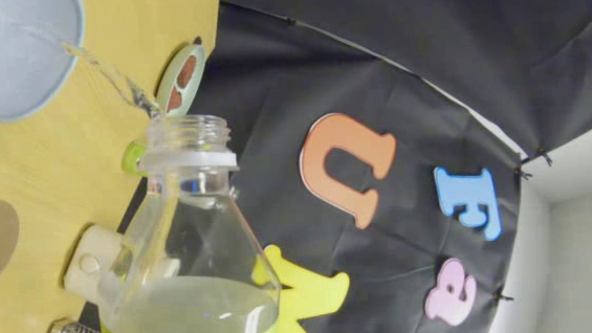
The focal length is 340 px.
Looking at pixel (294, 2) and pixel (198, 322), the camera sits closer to pixel (198, 322).
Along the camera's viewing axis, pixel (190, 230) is 10 centimeters out.
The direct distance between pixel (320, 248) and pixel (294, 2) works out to 86 centimeters.
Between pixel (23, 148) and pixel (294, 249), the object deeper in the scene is pixel (294, 249).
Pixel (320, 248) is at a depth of 90 centimeters.
